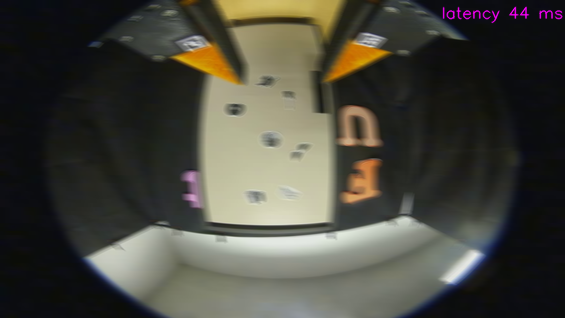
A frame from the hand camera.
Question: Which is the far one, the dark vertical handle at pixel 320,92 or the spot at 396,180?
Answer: The spot at 396,180

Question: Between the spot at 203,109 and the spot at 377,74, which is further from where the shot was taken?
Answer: The spot at 377,74

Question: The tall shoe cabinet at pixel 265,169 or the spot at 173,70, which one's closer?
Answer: The tall shoe cabinet at pixel 265,169

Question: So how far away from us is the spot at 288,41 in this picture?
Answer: 39.4 centimeters

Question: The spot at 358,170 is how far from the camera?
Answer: 94.9 centimeters

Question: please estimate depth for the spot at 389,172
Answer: 95.1 centimeters

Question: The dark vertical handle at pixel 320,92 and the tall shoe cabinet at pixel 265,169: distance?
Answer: 28.8 centimeters

